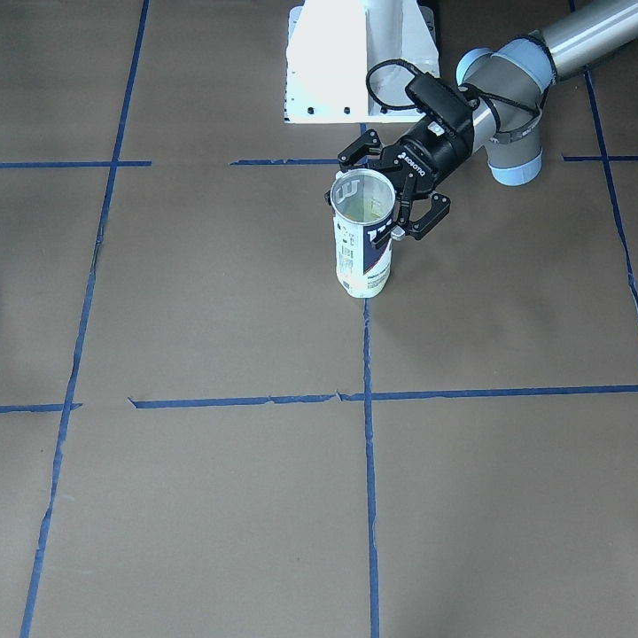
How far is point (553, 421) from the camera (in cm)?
83.4
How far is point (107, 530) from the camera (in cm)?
75.1
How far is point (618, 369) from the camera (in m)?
0.868
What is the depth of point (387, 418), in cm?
82.0
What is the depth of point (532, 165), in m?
0.871
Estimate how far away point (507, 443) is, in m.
0.815
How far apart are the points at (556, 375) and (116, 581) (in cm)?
61.3
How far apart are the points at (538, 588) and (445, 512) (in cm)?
14.3
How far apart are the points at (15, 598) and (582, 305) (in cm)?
82.0
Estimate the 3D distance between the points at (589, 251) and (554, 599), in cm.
50.4
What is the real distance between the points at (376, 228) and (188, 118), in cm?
49.2
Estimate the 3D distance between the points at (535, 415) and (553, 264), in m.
0.239
